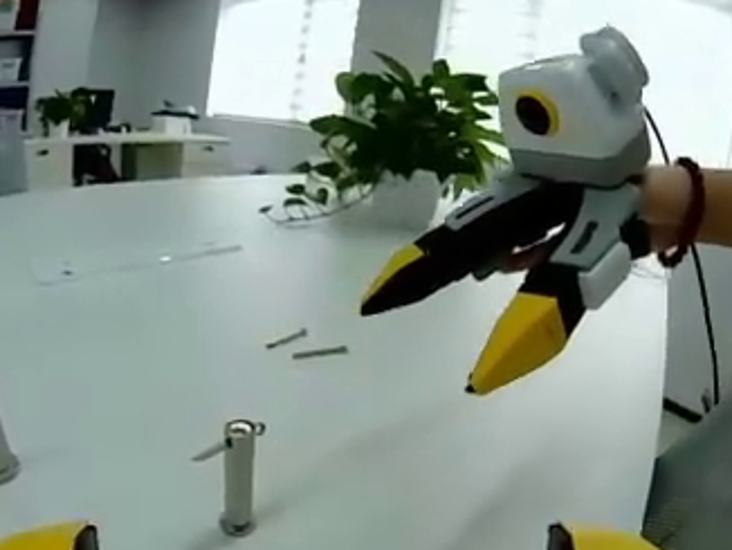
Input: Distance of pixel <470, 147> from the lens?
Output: It's about 943 millimeters away.
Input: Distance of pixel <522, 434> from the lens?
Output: It's about 331 millimeters away.
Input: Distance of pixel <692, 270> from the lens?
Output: It's about 1972 millimeters away.
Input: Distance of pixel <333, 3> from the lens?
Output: It's about 3096 millimeters away.
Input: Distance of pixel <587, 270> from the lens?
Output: It's about 193 millimeters away.
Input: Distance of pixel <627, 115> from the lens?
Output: It's about 205 millimeters away.
